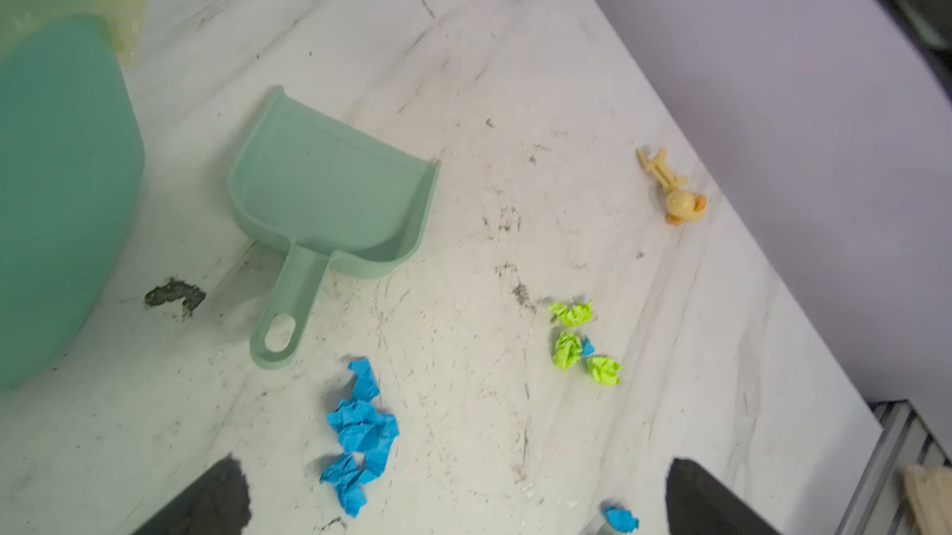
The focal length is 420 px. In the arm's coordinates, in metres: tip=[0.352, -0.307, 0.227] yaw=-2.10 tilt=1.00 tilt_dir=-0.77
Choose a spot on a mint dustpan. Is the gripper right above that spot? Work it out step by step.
Mint dustpan: at (326, 187)
Going straight down, the gripper lands at: (340, 489)
Gap right in the image: about -0.036 m
Gap up in the image: about 0.198 m
Image right, in the arm's axes = (cos(yaw), sin(yaw)) = (cos(-2.10), sin(-2.10)) = (-0.505, -0.863)
Image up, in the arm's axes = (-sin(yaw), cos(yaw)) = (0.863, -0.505)
Move = gap right * image right + gap up * image up = -0.036 * (-0.505, -0.863) + 0.198 * (0.863, -0.505) = (0.189, -0.069) m
New position = tip + move = (0.352, -0.307) + (0.189, -0.069) = (0.541, -0.376) m
Distance to move = sqrt(0.189^2 + (-0.069)^2) = 0.201 m
Lined up (within 0.02 m)? 0.201 >= 0.02, so no
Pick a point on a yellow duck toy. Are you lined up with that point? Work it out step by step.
Yellow duck toy: at (682, 203)
Going straight down, the gripper lands at: (340, 489)
Gap right in the image: about 0.325 m
Gap up in the image: about 0.251 m
Image right, in the arm's axes = (cos(yaw), sin(yaw)) = (cos(-2.10), sin(-2.10)) = (-0.505, -0.863)
Image up, in the arm's axes = (-sin(yaw), cos(yaw)) = (0.863, -0.505)
Move = gap right * image right + gap up * image up = 0.325 * (-0.505, -0.863) + 0.251 * (0.863, -0.505) = (0.052, -0.407) m
New position = tip + move = (0.352, -0.307) + (0.052, -0.407) = (0.404, -0.714) m
Distance to move = sqrt(0.052^2 + (-0.407)^2) = 0.410 m
Lined up (within 0.02 m)? 0.410 >= 0.02, so no
